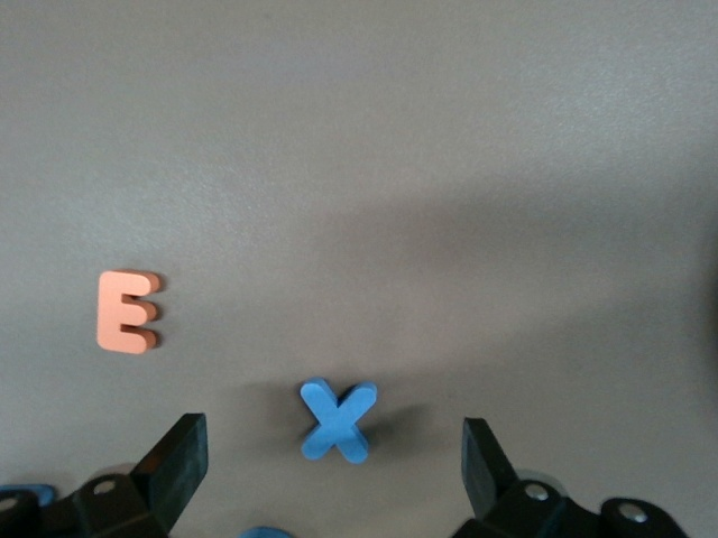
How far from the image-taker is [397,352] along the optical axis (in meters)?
0.17

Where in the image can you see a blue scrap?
[264,532]

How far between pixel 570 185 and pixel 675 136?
0.136 ft

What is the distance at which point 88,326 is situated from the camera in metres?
0.18

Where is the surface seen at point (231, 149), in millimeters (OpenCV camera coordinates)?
(-50, -47, 165)

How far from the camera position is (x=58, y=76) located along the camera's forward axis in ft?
0.54

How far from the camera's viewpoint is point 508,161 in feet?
0.53

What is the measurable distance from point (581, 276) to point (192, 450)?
0.498 feet

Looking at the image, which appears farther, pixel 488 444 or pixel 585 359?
pixel 585 359

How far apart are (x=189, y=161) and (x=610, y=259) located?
0.544ft

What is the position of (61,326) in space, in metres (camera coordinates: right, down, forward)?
(-0.123, 0.022, 0.176)

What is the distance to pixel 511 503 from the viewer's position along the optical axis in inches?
3.93

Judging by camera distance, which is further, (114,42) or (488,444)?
(114,42)

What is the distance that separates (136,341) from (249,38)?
0.402 feet

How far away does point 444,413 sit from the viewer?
0.575 feet

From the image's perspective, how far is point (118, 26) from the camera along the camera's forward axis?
16.1cm

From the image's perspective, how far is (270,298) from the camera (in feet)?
0.56
